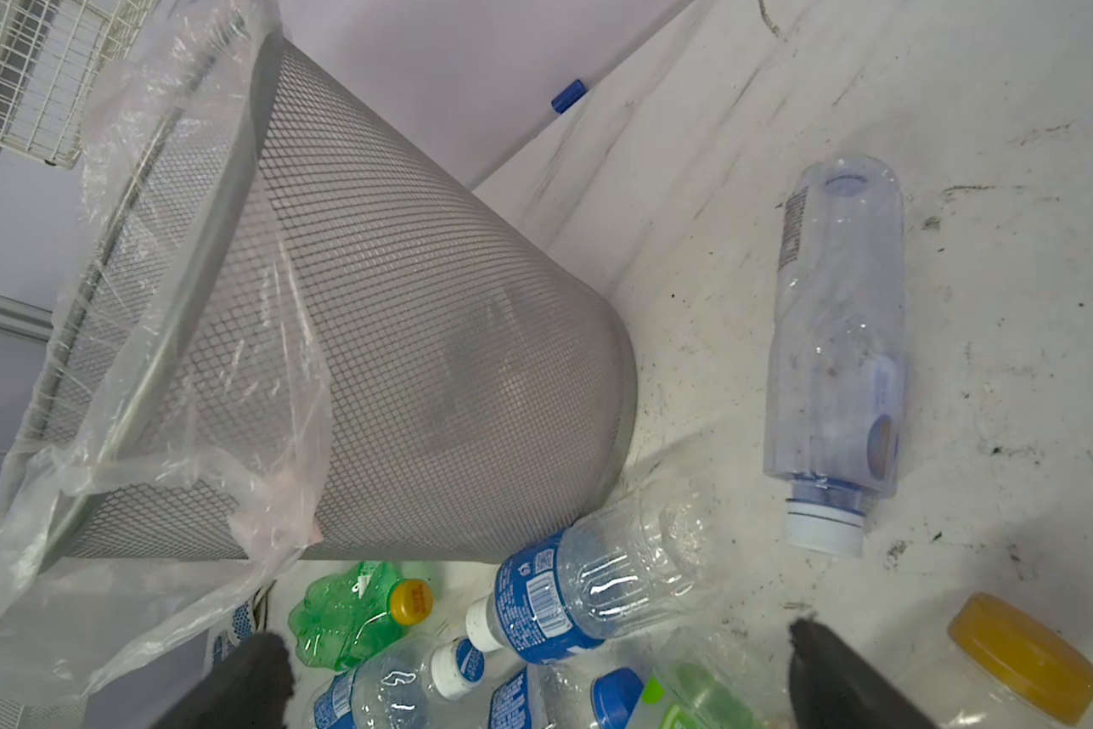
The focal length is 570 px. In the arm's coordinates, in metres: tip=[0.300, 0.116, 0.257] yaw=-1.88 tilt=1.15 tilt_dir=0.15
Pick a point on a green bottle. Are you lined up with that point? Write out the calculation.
Green bottle: at (356, 612)
Spot straight below the gripper: (918, 651)
Gap right in the image ≈ -0.395 m
Gap up in the image ≈ 0.031 m
Image right, in the arm's axes = (cos(yaw), sin(yaw)) = (cos(-1.88), sin(-1.88)) = (-0.304, -0.953)
Image up, in the arm's axes = (-sin(yaw), cos(yaw)) = (0.953, -0.304)
Move = gap right × image right + gap up × image up = -0.395 × (-0.304, -0.953) + 0.031 × (0.953, -0.304) = (0.150, 0.367) m
Goal = tip + move = (0.300, 0.116) + (0.150, 0.367) = (0.450, 0.483) m
Distance to move = √(0.150² + 0.367²) = 0.396 m
Lined up (within 0.02 m)? 0.396 ≥ 0.02, so no
